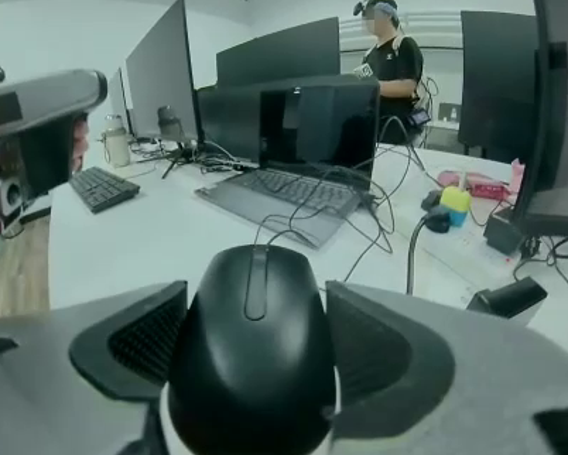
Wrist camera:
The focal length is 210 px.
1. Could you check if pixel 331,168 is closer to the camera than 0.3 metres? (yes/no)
no
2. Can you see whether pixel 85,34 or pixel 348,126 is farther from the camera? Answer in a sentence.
Of pixel 85,34 and pixel 348,126, the one sitting further away is pixel 85,34.
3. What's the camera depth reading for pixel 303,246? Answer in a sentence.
The range from the camera to pixel 303,246 is 0.313 metres.
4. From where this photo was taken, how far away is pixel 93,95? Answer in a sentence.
Pixel 93,95 lies at roughly 0.087 metres from the camera.
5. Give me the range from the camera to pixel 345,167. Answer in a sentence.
The scene depth at pixel 345,167 is 0.454 metres.
